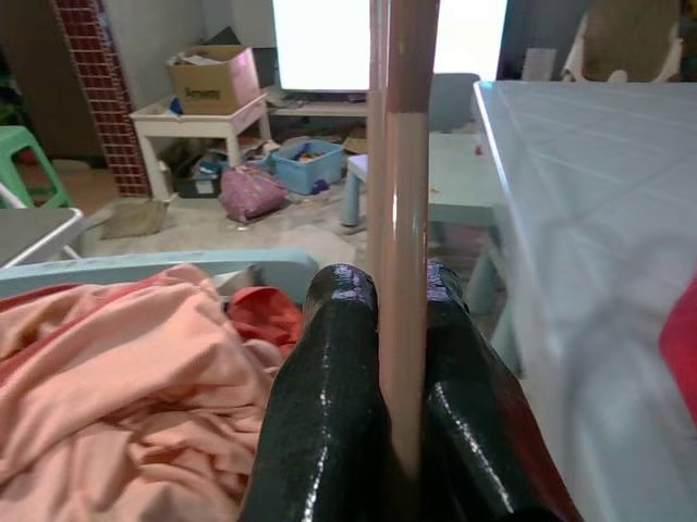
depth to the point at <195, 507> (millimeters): 243
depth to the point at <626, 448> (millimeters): 166
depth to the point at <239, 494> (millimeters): 266
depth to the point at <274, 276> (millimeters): 466
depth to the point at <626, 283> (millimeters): 259
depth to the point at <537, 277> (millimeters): 262
